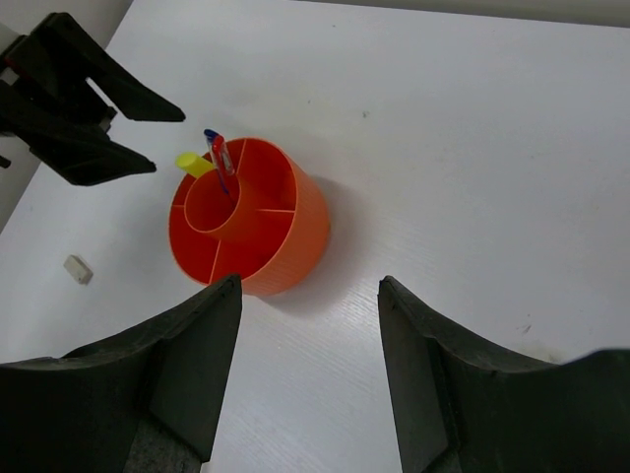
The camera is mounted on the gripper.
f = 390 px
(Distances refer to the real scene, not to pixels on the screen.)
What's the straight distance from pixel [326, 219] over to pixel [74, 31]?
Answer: 27.4 cm
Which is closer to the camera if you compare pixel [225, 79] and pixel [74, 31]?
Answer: Pixel [74, 31]
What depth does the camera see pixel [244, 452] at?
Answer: 38.9 cm
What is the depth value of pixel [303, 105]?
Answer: 48.8 cm
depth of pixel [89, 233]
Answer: 58.6 cm
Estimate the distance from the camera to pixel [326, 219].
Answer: 40.1 cm
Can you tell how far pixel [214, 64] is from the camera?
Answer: 58.1 cm
